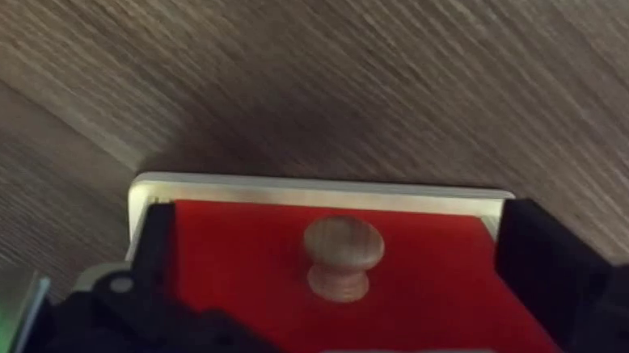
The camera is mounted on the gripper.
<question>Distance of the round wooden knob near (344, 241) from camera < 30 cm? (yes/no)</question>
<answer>Yes.</answer>
